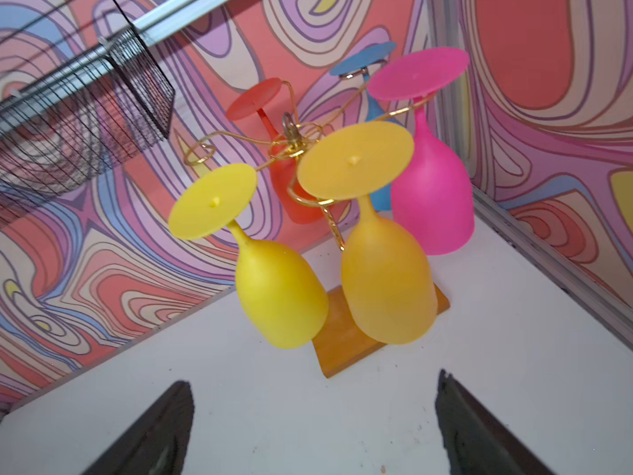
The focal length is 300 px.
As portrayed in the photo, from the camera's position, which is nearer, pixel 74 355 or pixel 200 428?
pixel 200 428

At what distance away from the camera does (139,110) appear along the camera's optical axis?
44.3 cm

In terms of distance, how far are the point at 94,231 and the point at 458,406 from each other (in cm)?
65.9

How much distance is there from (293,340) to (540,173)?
427 mm

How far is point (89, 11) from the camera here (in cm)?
38.2

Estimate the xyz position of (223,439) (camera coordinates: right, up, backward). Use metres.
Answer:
(-0.144, -0.290, -0.470)

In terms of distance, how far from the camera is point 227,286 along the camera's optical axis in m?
0.71

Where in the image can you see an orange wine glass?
[387,283]

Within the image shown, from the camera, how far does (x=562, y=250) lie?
48.4 cm

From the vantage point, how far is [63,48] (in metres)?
0.40

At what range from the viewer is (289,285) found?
273 millimetres

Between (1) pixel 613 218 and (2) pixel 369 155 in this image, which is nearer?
(2) pixel 369 155

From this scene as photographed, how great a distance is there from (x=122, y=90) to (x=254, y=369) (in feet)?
1.54

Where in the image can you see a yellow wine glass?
(278, 292)

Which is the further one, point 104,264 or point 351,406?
point 104,264

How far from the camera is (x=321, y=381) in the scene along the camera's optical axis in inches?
18.42

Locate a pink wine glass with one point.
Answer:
(432,199)

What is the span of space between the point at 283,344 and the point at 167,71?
1.356 ft

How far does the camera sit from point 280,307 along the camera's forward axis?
274 mm

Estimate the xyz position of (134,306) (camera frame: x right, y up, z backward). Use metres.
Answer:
(-0.411, -0.145, -0.672)
